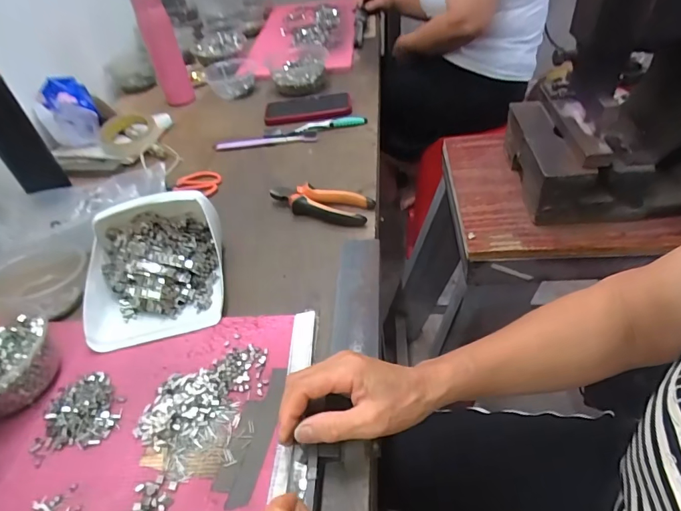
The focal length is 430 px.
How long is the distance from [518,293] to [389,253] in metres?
1.065

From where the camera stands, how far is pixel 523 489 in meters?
0.503

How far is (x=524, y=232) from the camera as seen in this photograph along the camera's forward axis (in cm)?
58.3

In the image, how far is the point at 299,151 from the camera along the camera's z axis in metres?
0.754

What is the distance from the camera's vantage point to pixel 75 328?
484mm

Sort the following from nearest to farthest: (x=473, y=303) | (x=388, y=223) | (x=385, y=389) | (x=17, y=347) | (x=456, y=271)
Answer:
1. (x=385, y=389)
2. (x=17, y=347)
3. (x=473, y=303)
4. (x=456, y=271)
5. (x=388, y=223)

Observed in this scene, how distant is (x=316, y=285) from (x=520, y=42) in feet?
3.091

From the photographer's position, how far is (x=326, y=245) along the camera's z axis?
55.3 centimetres

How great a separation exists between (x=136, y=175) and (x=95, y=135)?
6.65 inches

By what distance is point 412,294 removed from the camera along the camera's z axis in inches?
42.44

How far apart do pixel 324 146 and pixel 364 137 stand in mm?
72

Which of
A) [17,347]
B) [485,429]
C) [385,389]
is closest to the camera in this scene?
[385,389]

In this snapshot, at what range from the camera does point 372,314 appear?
0.456m

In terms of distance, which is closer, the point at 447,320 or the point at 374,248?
the point at 374,248

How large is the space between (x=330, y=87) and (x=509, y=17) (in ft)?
1.640

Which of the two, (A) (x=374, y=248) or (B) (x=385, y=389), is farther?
(A) (x=374, y=248)

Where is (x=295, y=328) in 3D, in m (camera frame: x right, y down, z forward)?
(-0.047, 0.077, 0.453)

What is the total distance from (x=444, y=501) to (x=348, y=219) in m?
0.365

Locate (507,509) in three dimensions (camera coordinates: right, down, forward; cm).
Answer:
(19.3, 29.4, 50.0)

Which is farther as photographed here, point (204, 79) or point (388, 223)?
point (388, 223)

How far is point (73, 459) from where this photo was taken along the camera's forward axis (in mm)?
380

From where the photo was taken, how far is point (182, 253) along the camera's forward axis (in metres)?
0.516

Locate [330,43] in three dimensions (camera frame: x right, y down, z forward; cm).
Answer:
(-2.7, -58.9, 120.3)
